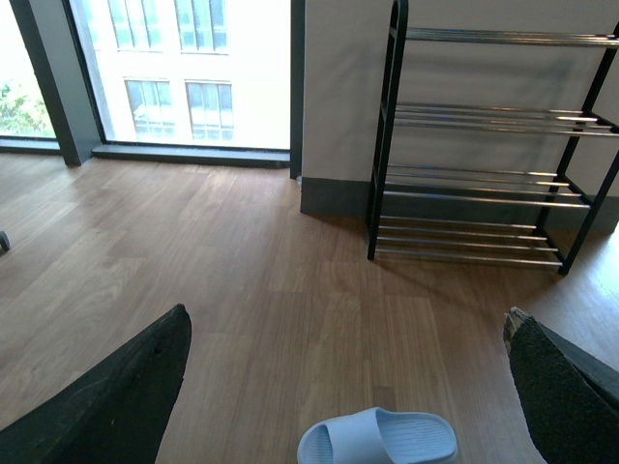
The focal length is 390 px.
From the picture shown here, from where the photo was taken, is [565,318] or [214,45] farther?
[214,45]

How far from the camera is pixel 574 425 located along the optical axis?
75mm

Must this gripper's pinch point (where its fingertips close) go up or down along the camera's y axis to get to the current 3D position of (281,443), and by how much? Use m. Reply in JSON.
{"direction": "down", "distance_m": 0.290}

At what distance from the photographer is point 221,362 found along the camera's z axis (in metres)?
0.702

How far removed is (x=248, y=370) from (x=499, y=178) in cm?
88.3

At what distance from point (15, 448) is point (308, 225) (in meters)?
1.059

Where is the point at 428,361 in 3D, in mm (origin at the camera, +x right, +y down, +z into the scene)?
(222, 228, 708)

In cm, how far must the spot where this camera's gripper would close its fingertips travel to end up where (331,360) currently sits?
64.0

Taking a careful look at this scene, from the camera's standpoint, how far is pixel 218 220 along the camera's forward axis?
114.5 cm

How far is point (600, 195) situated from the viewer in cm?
85.8

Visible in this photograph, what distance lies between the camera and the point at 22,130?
1718 millimetres

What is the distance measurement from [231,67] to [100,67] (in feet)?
1.822

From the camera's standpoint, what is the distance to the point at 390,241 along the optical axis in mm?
1046

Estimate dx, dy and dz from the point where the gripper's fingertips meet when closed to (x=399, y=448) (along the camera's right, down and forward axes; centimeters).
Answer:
(12.4, 28.5, 45.5)

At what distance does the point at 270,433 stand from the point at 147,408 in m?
0.578

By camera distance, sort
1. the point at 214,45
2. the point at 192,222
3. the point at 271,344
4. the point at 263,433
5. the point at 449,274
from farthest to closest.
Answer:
the point at 214,45 > the point at 192,222 > the point at 449,274 > the point at 271,344 > the point at 263,433

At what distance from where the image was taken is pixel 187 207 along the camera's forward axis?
1220 millimetres

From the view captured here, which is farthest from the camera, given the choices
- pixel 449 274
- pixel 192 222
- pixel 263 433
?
pixel 192 222

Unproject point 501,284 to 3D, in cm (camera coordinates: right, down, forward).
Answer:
(44.7, 10.9, 88.7)

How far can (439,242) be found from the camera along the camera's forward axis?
1.016 metres

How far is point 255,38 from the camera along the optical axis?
1494 millimetres

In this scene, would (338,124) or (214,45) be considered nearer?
(338,124)

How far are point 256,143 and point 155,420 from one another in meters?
1.699

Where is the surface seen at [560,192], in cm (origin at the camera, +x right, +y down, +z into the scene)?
(72.7, -12.9, 110.1)

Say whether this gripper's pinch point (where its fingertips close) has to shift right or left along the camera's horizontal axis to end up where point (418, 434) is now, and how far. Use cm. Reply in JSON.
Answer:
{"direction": "right", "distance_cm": 15.3}

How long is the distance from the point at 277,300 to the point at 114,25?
4.469 feet

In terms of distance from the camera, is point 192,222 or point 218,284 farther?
point 192,222
